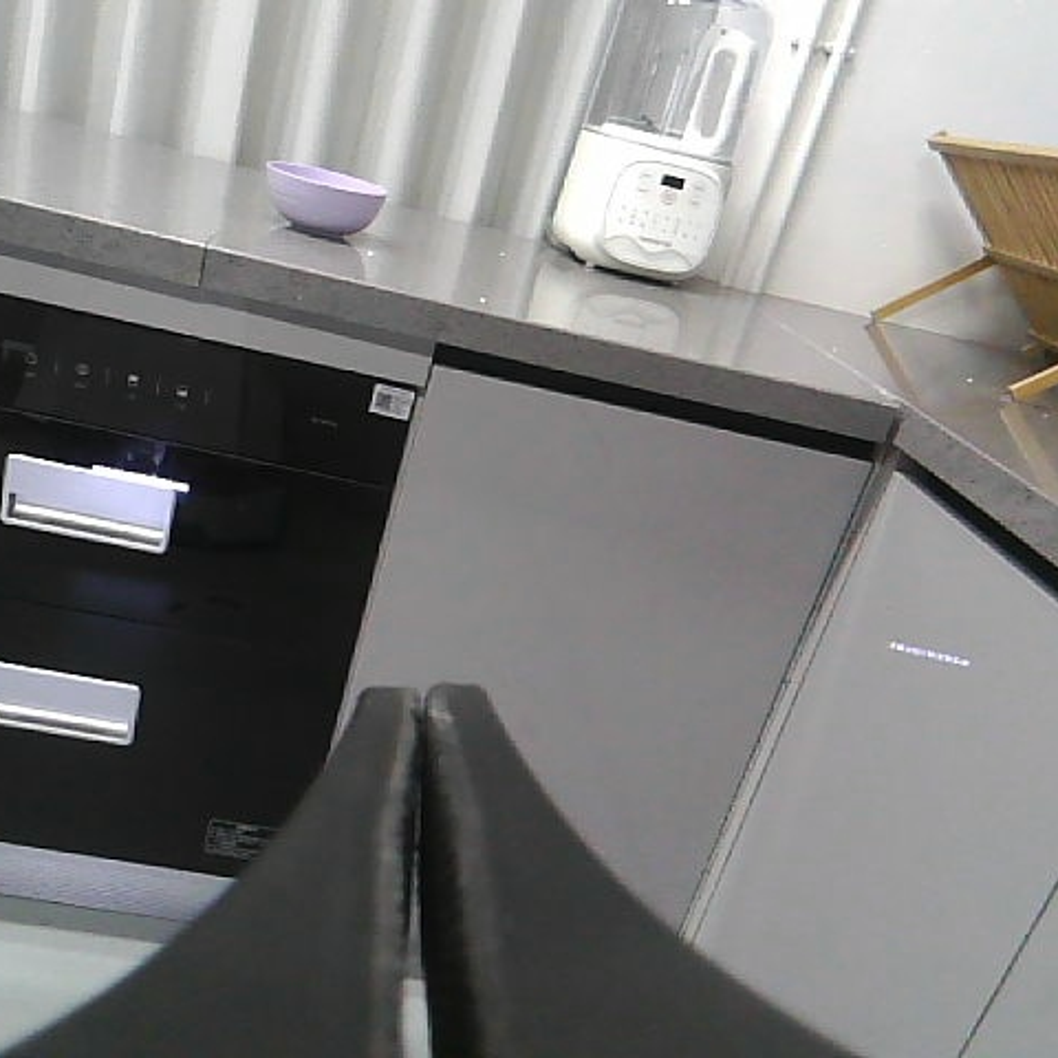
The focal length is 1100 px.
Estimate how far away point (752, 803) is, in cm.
126.2
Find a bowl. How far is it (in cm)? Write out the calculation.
Location: (322, 199)
Edges: (270, 188), (375, 215)
Apparent span = √((375 − 270)² + (215 − 188)²) = 108 px
Actual span ≈ 11.5 cm
Depth = focal length × actual span / apparent span = 1100 × 11.5 / 108 = 117.1 cm
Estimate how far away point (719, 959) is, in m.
1.285
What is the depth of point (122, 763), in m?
1.244
